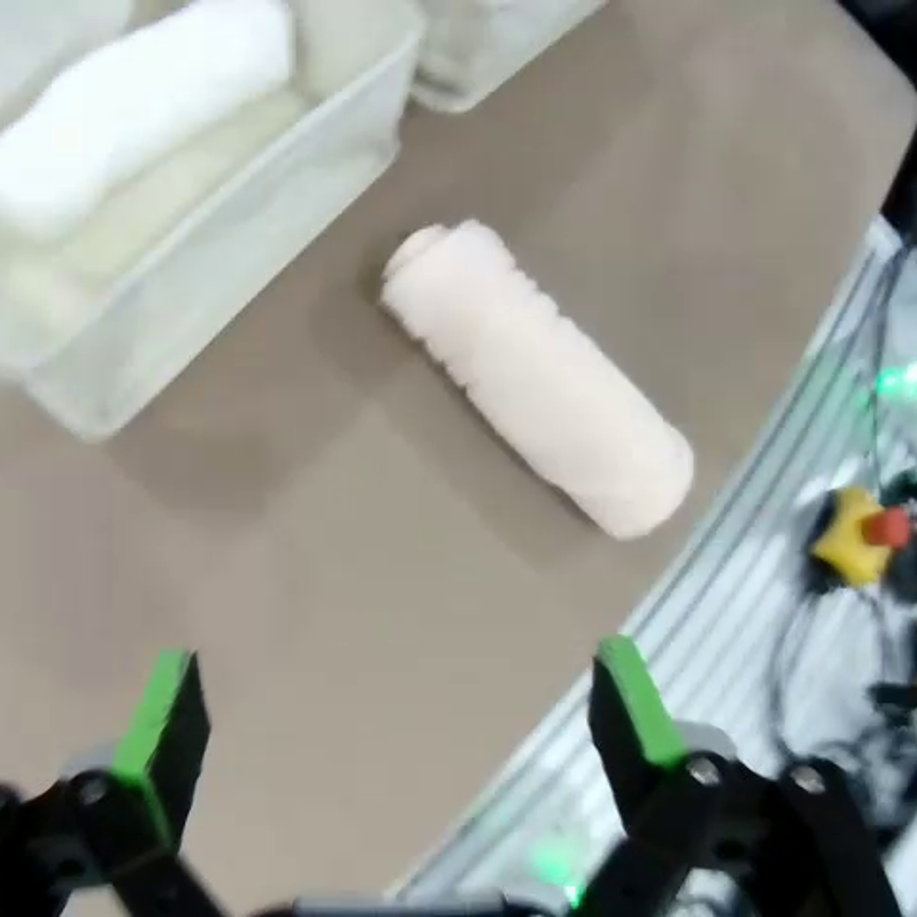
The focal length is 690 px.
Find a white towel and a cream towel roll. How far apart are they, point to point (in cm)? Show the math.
White towel: at (144, 94), depth ≈ 33.6 cm
Cream towel roll: at (533, 373), depth ≈ 36.5 cm
Gap across the image ≈ 26.9 cm
Depth gap = 36.5 - 33.6 = 2.9 cm
Total distance = √(gap across the image² + depth gap²) = √(26.9² + 2.9²) = 27.1 cm
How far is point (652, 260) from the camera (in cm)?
45.3
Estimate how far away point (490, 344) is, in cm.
36.7
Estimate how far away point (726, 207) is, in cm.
47.3
